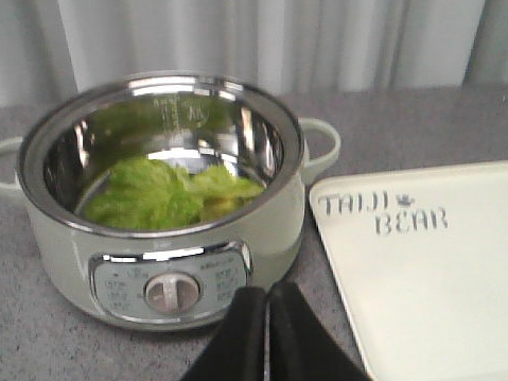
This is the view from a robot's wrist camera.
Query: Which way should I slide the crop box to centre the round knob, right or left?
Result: left
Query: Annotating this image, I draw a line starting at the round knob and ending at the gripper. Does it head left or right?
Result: right
